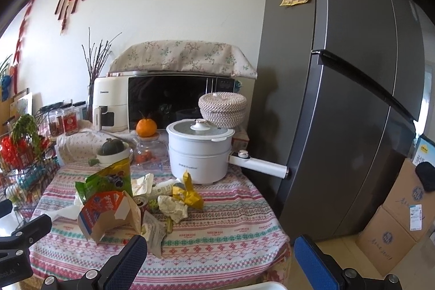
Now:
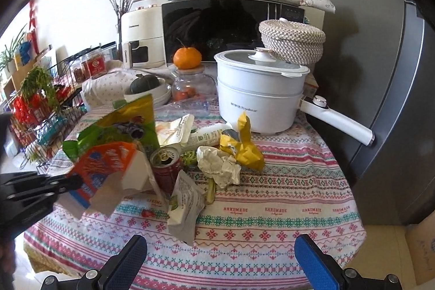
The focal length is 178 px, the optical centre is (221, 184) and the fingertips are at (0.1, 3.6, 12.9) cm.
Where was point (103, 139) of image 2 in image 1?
[99, 185]
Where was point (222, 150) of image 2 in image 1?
[174, 197]
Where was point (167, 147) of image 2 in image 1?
[138, 196]
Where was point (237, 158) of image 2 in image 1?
[185, 201]
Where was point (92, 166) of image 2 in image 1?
[94, 206]
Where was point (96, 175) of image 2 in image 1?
[95, 212]
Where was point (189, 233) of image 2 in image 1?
[157, 251]
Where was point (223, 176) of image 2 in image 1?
[176, 214]
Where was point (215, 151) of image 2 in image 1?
[169, 198]
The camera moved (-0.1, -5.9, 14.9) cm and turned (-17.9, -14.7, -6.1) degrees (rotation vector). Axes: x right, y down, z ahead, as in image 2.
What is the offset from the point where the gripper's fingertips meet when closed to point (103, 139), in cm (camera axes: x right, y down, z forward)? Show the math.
Match in image 1: (99, 185)
Lens distortion: too large to triangulate
Depth ~ 20.0 cm
Right of the camera ~ -16.2 cm
Down from the camera ~ -6.3 cm
Offset = (right, down, depth) - fingertips = (-16.2, -6.3, 20.0) - (0.1, 3.6, 12.9) = (-16.3, -9.9, 7.1) cm
If I closed now, would that point be between the fingertips? no
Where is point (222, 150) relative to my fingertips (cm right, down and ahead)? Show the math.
Match in image 1: (174, 197)
Lens distortion: too large to triangulate
Depth ~ 33.6 cm
Right of the camera ~ 0.1 cm
Down from the camera ~ -6.6 cm
Offset = (right, down, depth) - fingertips = (0.1, -6.6, 33.6) - (0.1, 3.6, 12.9) = (0.0, -10.2, 20.7) cm
If I closed now, would that point be between the fingertips? no
